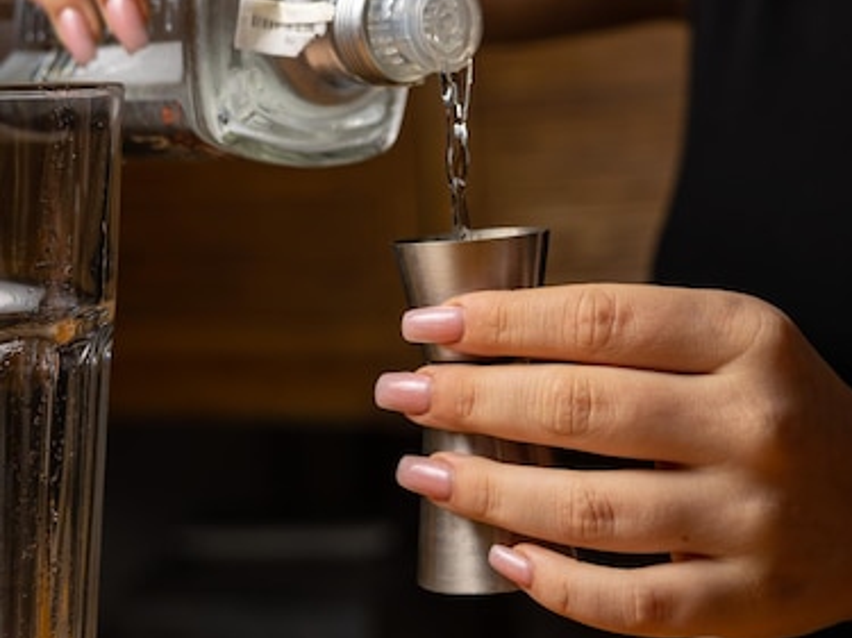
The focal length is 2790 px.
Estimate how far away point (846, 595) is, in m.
0.784
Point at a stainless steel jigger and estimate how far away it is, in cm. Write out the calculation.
Location: (432, 287)
Opposite edges: (460, 591), (473, 232)
Size in the image = sqrt((473 - 460)^2 + (591 - 232)^2) = 359 px
Actual size: about 9.6 cm
Distance = focal length * actual size / size in the image = 2790 * 9.6 / 359 = 74.6 cm
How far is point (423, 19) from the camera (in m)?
0.830
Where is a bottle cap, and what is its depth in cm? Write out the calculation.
Location: (405, 23)
Opposite edges: (335, 26), (482, 21)
Size in the image = sqrt((482 - 335)^2 + (26 - 21)^2) = 147 px
Actual size: about 4.5 cm
Distance = focal length * actual size / size in the image = 2790 * 4.5 / 147 = 85.4 cm
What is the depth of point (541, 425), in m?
0.736
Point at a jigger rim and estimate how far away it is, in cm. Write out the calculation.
Location: (475, 234)
Opposite edges: (394, 244), (548, 230)
Size in the image = sqrt((548 - 394)^2 + (244 - 230)^2) = 155 px
Actual size: about 4.2 cm
Distance = focal length * actual size / size in the image = 2790 * 4.2 / 155 = 75.6 cm
